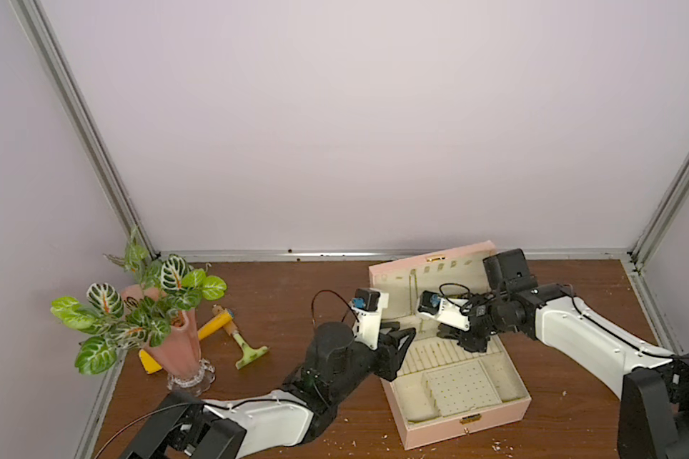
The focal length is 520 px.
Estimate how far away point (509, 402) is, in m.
0.897
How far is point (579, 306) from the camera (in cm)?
67.6
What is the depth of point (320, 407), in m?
0.706
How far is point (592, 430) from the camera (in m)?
0.952
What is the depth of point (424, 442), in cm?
92.2
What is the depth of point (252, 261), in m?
1.249
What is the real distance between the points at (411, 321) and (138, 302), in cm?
48.1
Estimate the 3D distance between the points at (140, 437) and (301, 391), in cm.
26.5
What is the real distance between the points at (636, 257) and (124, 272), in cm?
112.7
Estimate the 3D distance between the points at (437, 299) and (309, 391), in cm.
25.0
